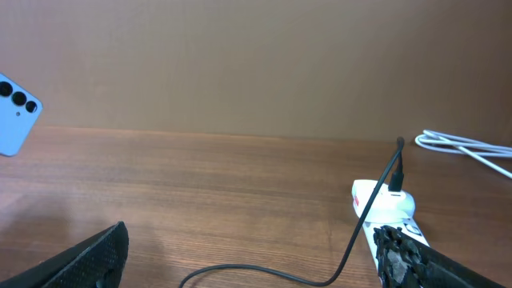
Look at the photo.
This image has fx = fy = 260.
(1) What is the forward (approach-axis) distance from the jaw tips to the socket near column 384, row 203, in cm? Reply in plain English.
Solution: The socket near column 384, row 203 lies ahead of the gripper tips, along the gripper axis, by 19.4 centimetres.
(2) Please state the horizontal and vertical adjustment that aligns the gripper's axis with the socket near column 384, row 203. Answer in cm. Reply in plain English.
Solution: To line the gripper up with the socket near column 384, row 203 in its own frame, it should move 16.4 centimetres right and 13.3 centimetres down.
